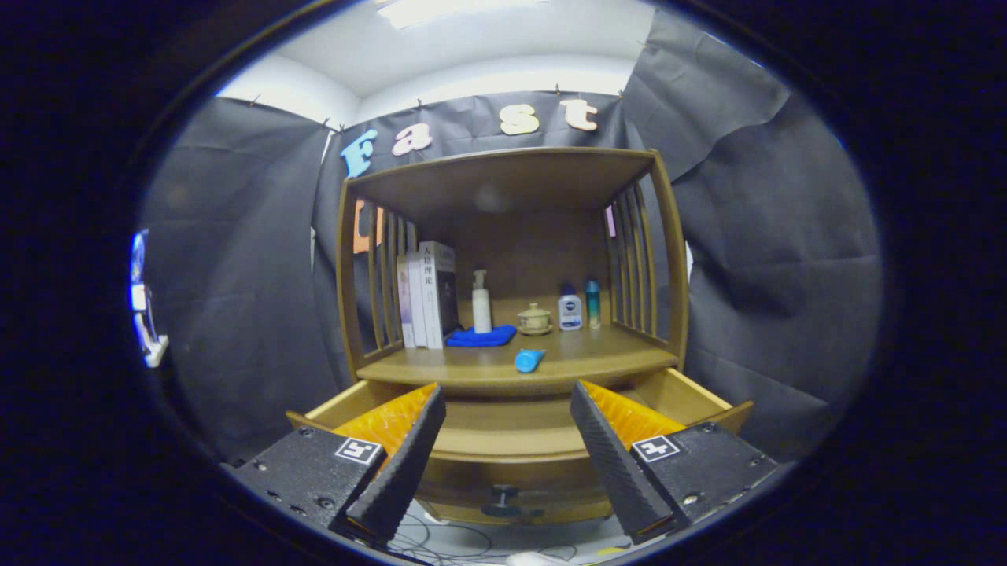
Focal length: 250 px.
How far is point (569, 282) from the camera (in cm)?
68.2
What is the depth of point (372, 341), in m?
1.009
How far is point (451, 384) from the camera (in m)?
0.323
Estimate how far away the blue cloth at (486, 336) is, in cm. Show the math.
Real size: about 15.5 cm
Edge pixels: (447, 341), (515, 334)
Apparent size = sqrt((515 - 447)^2 + (341 - 334)^2) = 68 px
Distance = focal length * real size / apparent size = 250 * 15.5 / 68 = 57.0 cm
